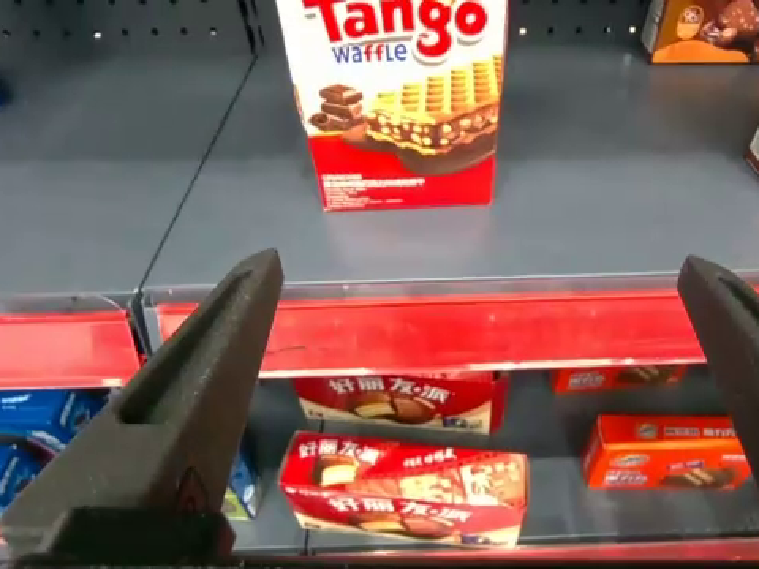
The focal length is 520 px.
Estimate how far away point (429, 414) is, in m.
0.588
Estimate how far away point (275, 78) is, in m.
0.383
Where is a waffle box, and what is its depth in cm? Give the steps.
Position in the image: (396, 95)
Endpoints: (298, 105), (500, 105)
Size in the image = 500 - 298 = 202 px
True size ≈ 9.2 cm
Depth = focal length * true size / size in the image = 520 * 9.2 / 202 = 23.7 cm
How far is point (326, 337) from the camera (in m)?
0.241
